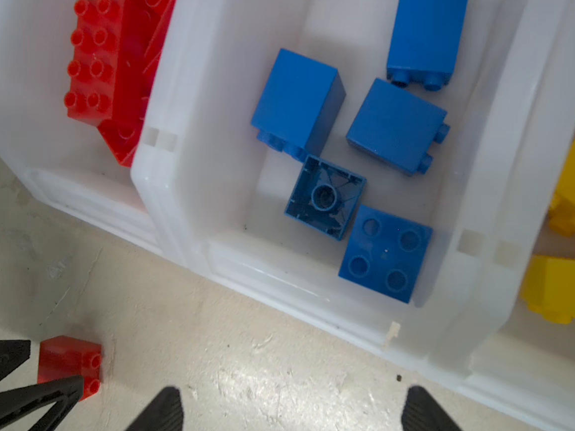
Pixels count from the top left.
farther from camera (the spot at <492, 264> vs the spot at <64, 254>): spot at <64, 254>
the spot at <527, 318>/the spot at <114, 304> farther from lens: spot at <114, 304>
the spot at <119, 64>/the spot at <504, 396> closer to camera: spot at <504, 396>
depth to the spot at <149, 221> (centimetres): 17.6
